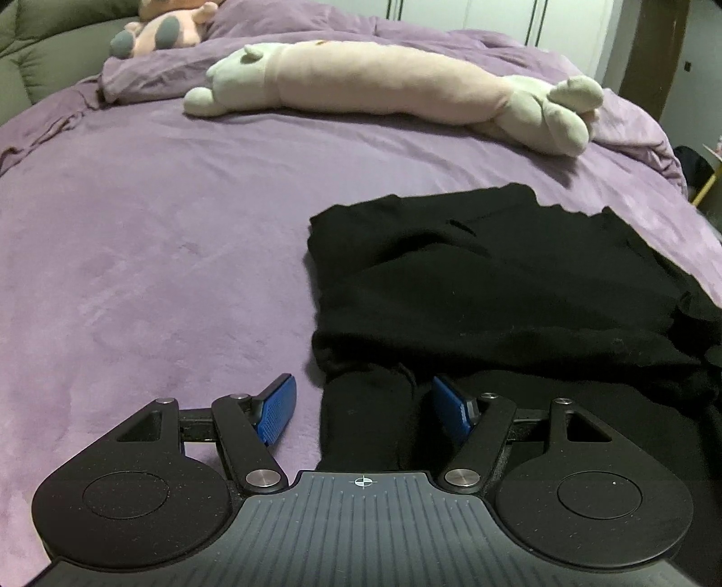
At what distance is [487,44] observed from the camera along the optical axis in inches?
28.17

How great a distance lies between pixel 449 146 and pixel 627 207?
298 mm

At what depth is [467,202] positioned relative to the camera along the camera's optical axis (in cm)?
29.1

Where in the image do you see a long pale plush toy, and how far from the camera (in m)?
(384, 90), 0.417 m

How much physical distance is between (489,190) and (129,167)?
0.419 m

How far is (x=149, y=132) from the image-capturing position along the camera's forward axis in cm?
40.6

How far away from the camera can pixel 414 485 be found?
0.197ft

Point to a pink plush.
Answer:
(166, 27)

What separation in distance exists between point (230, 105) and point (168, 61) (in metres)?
0.307

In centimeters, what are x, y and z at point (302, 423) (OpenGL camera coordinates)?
(-2.7, -5.6, -14.5)

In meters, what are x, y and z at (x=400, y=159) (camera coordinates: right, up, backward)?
(0.044, 0.163, -0.370)

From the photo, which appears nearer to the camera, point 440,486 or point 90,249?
point 440,486

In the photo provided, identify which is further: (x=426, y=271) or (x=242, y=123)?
(x=242, y=123)

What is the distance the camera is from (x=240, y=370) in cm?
16.7

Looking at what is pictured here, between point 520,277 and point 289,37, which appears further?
point 289,37

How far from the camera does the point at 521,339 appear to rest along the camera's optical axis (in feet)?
0.498

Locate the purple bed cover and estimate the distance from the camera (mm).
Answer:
(158, 225), 246 mm

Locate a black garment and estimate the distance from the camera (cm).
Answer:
(496,280), 17.1 cm

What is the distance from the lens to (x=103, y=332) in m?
0.168

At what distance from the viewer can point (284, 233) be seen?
25.2 centimetres

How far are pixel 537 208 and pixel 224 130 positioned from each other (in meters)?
0.415

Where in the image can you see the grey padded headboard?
[35, 54]
